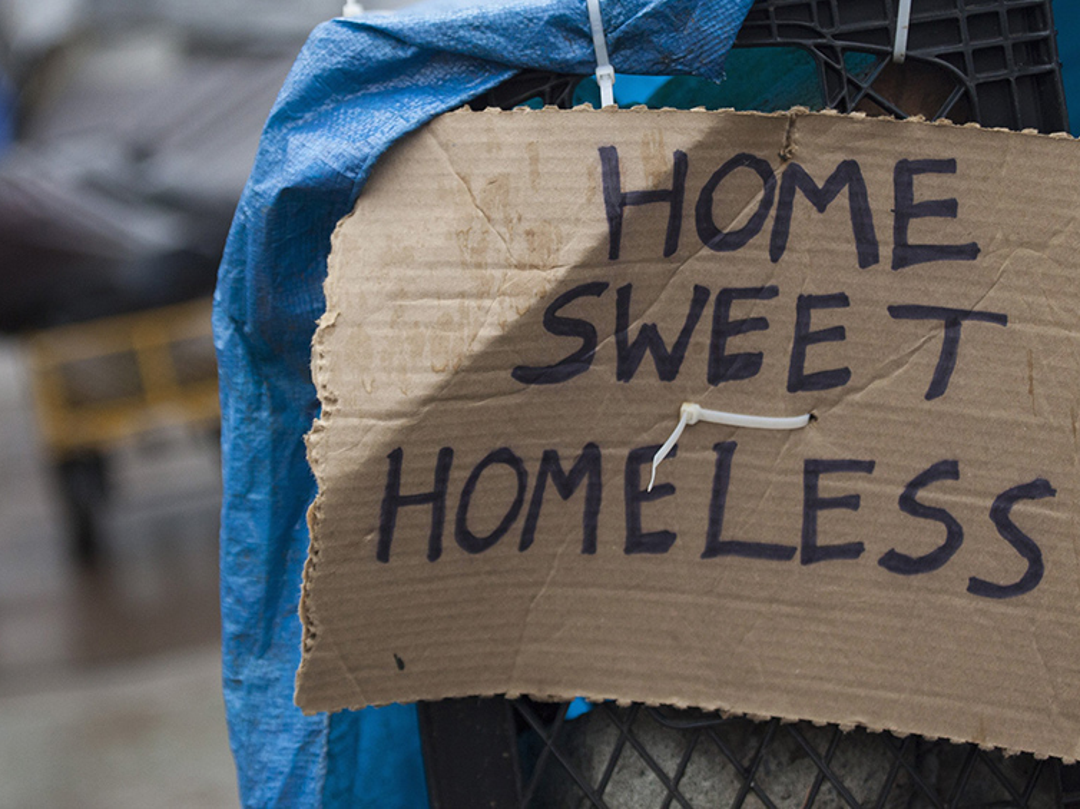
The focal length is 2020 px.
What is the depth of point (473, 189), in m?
1.110
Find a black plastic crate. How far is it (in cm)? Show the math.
Location: (944, 37)
Edge pixels: (476, 102), (1052, 25)
Size in pixels = sqrt((1052 - 476)^2 + (102 - 25)^2) = 581 px
Real size: about 31.9 cm
Distance from the camera = focal length * real size / size in pixels = 2020 * 31.9 / 581 = 110.9 cm
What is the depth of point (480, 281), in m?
1.106
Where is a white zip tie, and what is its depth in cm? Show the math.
Location: (721, 418)
Edge pixels: (655, 453), (811, 414)
Size in pixels = sqrt((811 - 655)^2 + (453 - 414)^2) = 161 px
Real size: about 8.8 cm
Distance from the camera = focal length * real size / size in pixels = 2020 * 8.8 / 161 = 110.4 cm
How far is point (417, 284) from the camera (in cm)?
110.7
